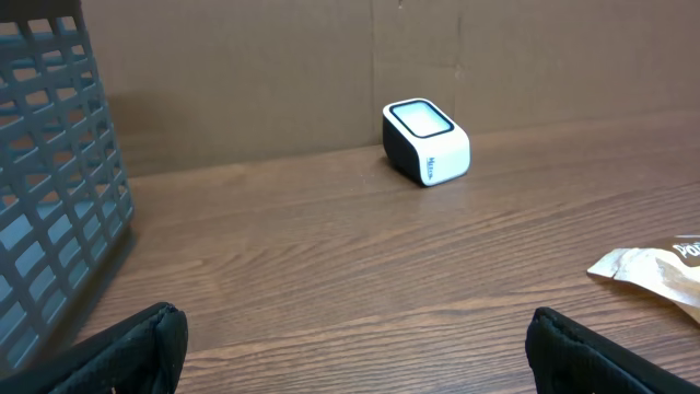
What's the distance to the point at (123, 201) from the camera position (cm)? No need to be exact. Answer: roughly 38cm
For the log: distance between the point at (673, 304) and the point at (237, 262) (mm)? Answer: roughly 402mm
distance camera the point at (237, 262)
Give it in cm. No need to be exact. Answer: roughly 38cm
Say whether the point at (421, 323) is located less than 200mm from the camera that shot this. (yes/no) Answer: no
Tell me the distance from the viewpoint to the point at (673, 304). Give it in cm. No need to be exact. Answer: roughly 30cm
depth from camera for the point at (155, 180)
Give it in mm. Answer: roughly 572mm
